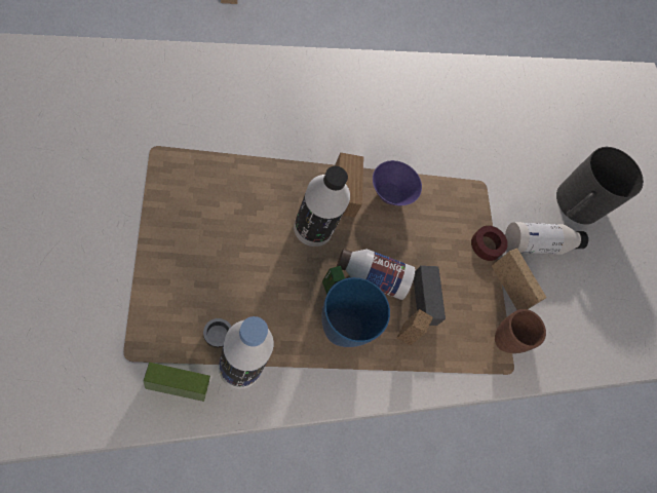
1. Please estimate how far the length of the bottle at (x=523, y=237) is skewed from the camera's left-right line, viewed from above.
4°
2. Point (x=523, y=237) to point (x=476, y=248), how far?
7 cm
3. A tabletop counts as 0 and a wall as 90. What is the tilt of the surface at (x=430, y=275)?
0°
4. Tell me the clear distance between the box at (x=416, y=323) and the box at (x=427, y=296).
1 cm
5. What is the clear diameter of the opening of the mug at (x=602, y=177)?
9 cm
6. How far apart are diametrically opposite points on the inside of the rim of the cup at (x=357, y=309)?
8 cm
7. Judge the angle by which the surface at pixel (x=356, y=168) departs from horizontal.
0°
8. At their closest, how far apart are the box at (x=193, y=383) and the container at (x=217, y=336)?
5 cm
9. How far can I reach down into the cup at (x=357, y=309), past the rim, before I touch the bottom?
8 cm
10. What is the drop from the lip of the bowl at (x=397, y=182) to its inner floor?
3 cm
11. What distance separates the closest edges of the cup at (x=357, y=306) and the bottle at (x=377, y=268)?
3 cm
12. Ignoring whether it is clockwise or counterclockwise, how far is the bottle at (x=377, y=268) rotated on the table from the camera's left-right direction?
17°
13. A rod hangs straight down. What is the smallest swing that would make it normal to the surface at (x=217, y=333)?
0°
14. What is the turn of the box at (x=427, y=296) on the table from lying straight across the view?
87°
